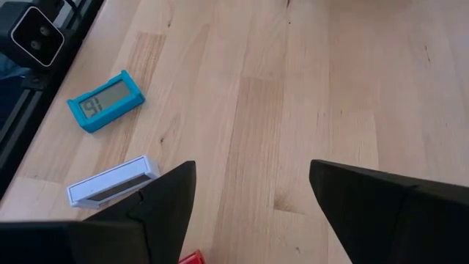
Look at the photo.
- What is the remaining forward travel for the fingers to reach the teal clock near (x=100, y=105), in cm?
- 12.6 cm
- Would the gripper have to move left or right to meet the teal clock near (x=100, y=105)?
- left
